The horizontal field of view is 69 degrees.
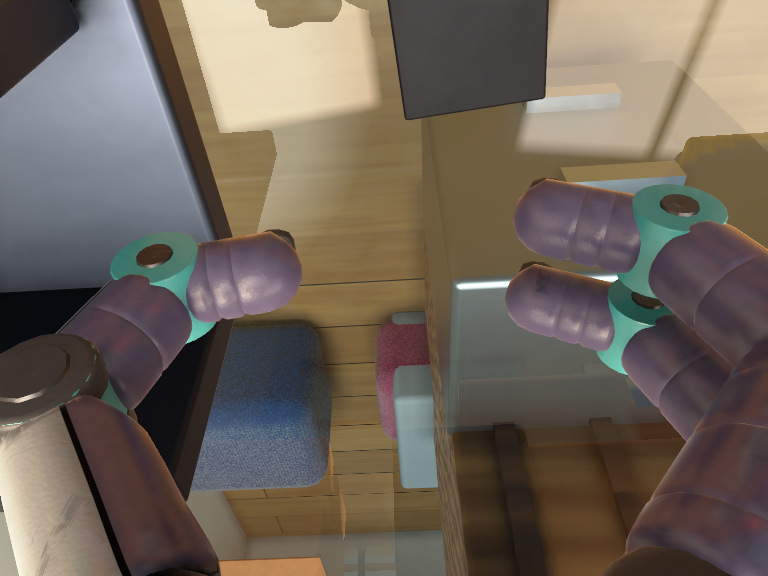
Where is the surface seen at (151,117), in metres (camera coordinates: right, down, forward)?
(-0.065, -0.048, 0.156)

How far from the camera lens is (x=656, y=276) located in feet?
0.274

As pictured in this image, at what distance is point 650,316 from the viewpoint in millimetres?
95

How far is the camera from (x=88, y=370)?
78 mm

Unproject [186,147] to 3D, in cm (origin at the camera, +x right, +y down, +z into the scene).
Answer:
(-5.8, -4.2, 16.4)

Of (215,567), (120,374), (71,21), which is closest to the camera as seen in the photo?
(215,567)

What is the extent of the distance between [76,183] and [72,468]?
13.1 cm

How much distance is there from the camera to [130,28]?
0.457 ft

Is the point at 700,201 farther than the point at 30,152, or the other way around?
the point at 30,152

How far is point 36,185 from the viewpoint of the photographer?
6.70 inches

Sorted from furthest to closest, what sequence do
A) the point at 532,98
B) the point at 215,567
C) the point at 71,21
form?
the point at 532,98, the point at 71,21, the point at 215,567

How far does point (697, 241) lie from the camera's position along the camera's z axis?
7.9cm

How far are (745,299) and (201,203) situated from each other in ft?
0.495

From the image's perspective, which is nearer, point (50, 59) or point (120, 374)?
point (120, 374)

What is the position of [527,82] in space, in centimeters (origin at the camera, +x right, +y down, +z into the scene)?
(3.9, -5.6, 15.2)

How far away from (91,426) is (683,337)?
89 mm

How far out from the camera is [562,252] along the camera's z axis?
9.2 centimetres

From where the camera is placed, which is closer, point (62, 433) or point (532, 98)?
point (62, 433)

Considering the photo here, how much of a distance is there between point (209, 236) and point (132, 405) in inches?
4.12

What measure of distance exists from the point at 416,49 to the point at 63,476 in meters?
0.126

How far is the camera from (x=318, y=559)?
405 mm

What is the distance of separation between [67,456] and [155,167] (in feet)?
0.389

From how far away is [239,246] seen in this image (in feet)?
0.327
